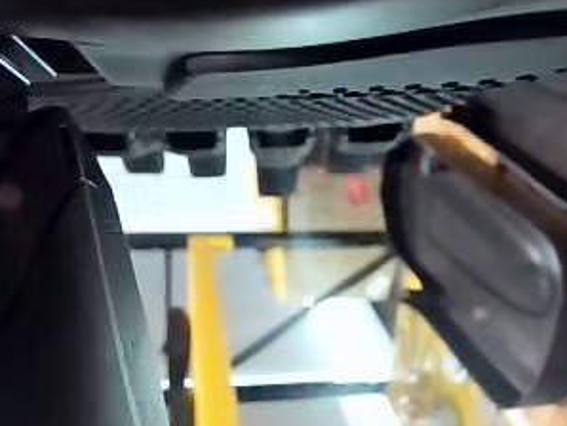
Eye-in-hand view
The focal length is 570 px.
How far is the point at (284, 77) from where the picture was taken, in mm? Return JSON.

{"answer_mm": 72}

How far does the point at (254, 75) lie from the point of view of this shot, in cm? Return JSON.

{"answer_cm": 7.0}

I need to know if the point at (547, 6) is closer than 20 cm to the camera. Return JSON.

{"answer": true}

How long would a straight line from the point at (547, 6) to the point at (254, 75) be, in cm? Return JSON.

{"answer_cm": 3.1}

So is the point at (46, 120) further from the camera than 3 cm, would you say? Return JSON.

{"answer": true}

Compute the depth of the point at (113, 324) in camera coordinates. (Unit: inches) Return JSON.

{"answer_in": 2.7}

